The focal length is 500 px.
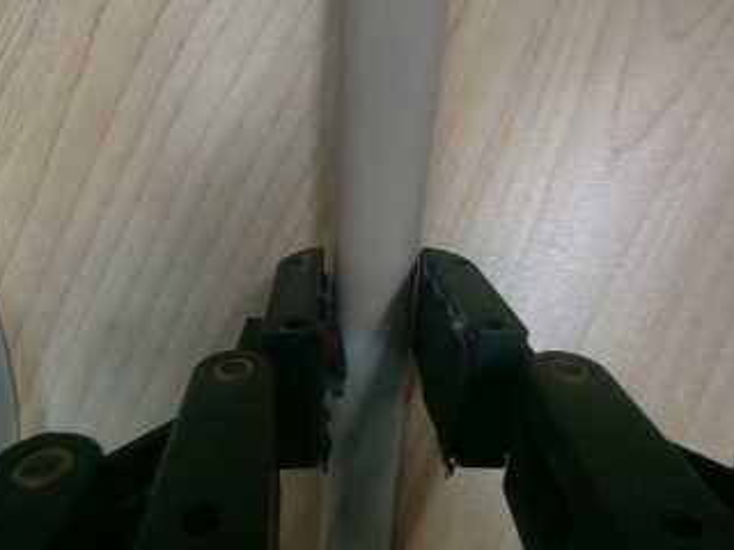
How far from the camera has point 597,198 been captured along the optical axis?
4.65 inches

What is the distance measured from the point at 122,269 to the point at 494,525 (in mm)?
104

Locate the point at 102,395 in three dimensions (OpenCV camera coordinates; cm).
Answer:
(-6.2, 2.8, 11.1)

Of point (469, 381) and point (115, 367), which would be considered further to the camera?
point (115, 367)

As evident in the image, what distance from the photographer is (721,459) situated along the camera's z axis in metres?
0.115

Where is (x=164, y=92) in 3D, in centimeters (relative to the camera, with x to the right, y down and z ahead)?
(-4.9, -4.4, 11.7)

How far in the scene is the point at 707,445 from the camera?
0.379 feet

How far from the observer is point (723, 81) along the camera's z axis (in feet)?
0.397

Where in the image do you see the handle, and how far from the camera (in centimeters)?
[386,173], 8.5 centimeters

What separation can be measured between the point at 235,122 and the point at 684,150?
104 mm

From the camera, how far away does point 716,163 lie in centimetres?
12.0

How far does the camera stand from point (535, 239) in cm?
11.7

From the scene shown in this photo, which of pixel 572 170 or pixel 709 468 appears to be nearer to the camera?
pixel 709 468

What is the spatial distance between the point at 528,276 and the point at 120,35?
0.373 feet

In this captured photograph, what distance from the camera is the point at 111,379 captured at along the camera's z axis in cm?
11.2

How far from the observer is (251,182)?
11.6 cm

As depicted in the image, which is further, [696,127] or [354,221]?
[696,127]

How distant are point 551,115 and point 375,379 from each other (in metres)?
0.075
